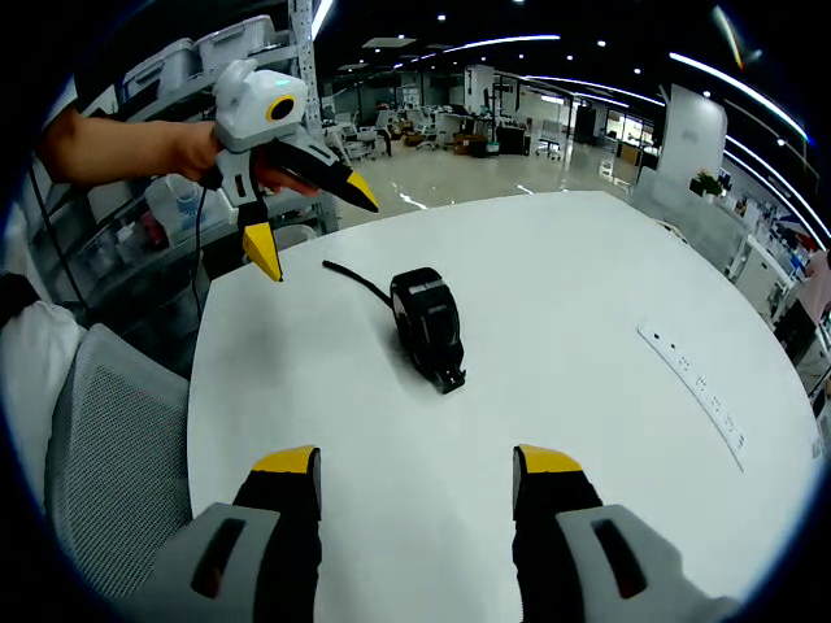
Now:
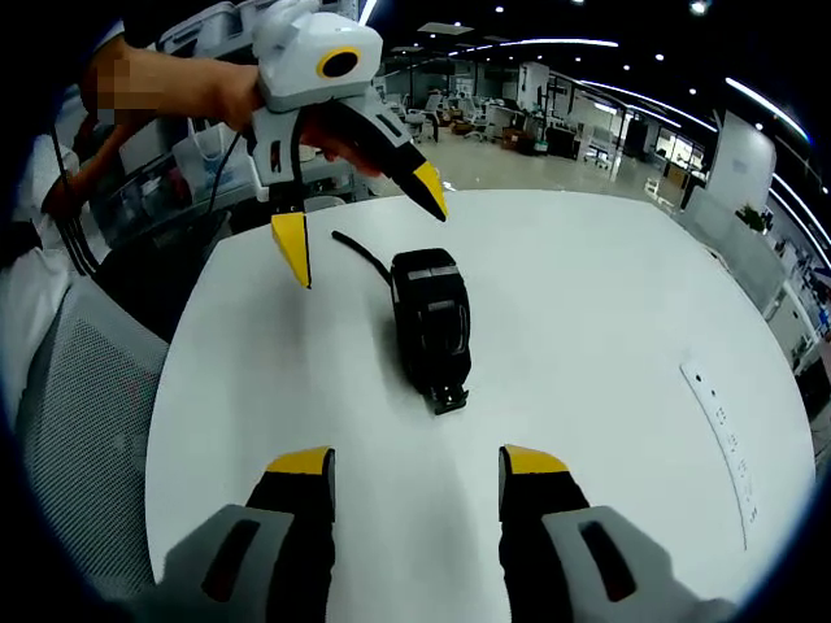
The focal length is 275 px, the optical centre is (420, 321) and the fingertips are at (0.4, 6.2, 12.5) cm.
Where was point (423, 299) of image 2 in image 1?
[424, 306]
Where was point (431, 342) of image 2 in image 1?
[433, 338]
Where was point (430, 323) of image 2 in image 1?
[431, 324]
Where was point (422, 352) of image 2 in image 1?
[427, 346]
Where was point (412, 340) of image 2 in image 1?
[417, 340]
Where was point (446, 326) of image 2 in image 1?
[442, 325]
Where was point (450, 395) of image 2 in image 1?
[452, 377]
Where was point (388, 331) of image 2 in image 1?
[391, 338]
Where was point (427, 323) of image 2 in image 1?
[429, 324]
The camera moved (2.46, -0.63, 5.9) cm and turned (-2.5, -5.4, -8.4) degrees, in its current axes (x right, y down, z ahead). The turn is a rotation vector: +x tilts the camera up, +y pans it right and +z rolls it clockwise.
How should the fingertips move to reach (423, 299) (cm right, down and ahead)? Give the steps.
Match in image 1: (424, 306)
Lens distortion: small
Corrected for the turn = (424, 306) rotated by (2.5, 5.4, 8.4) degrees = (453, 296)
Disparity in x = 453 - 423 = 30 px
Pixels from centre = 453 - 420 = 33 px
Depth = (focal length * move right - pixels from centre * move ahead) / disparity = (275 * 2.46 - 33 * 5.9) / 30 = (676.5 - 194.7) / 30 = 481.8 / 30 = 16.1 cm
Right of the camera = (x - centre x) * depth / focal length = (423 - 420) * 16.1 / 275 = 0.2 cm
Down from the camera = (y - centre y) * depth / focal length = (299 - 321) * 16.1 / 275 = -1.3 cm
From the fingertips = (right, down, depth) - fingertips = (0.2, -1.3, 16.1) - (0.4, 6.2, 12.5) = (-0.2, -7.5, 3.6) cm
Between the fingers? no
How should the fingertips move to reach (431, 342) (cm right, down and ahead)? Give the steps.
Match in image 1: (433, 338)
Lens distortion: small
Corrected for the turn = (433, 338) rotated by (2.5, 5.4, 8.4) degrees = (457, 330)
Disparity in x = 457 - 431 = 26 px
Pixels from centre = 457 - 420 = 37 px
Depth = (focal length * move right - pixels from centre * move ahead) / disparity = (275 * 2.46 - 37 * 5.9) / 26 = (676.5 - 218.3) / 26 = 458.2 / 26 = 17.6 cm
Right of the camera = (x - centre x) * depth / focal length = (431 - 420) * 17.6 / 275 = 0.7 cm
Down from the camera = (y - centre y) * depth / focal length = (342 - 321) * 17.6 / 275 = 1.3 cm
From the fingertips = (right, down, depth) - fingertips = (0.7, 1.3, 17.6) - (0.4, 6.2, 12.5) = (0.3, -4.9, 5.1) cm
Between the fingers? no
